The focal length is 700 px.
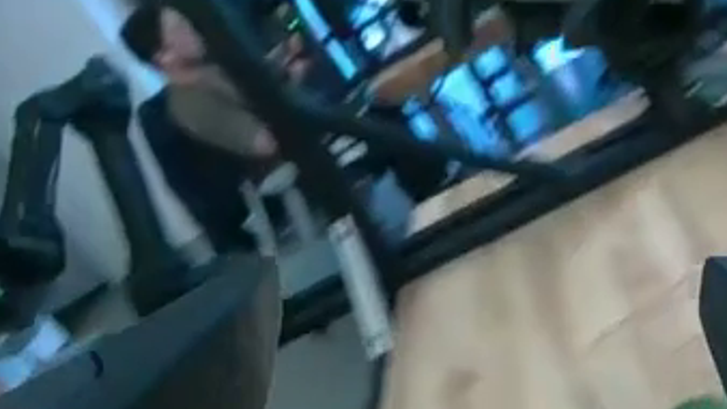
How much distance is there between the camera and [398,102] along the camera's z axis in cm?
197.4

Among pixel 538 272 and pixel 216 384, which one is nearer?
pixel 216 384

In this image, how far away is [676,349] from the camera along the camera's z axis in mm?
481

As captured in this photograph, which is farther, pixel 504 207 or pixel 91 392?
pixel 504 207

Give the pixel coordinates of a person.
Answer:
(188,91)

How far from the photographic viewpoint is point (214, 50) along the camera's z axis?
720 millimetres

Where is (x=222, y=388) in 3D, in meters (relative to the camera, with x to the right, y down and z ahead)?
(-0.016, 0.022, 0.086)

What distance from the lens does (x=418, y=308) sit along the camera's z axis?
2.493 feet

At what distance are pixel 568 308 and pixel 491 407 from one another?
0.366 ft

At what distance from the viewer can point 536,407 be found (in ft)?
1.72

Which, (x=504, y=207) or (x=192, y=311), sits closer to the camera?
(x=192, y=311)

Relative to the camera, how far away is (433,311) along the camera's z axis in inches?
28.98

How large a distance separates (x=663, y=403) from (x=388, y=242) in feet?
1.33

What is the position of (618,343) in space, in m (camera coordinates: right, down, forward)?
(0.195, 0.106, 0.524)

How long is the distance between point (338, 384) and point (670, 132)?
43.2 cm

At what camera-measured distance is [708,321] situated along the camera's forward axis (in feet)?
0.34

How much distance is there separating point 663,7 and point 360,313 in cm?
47.8

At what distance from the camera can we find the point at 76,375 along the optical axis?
0.07m
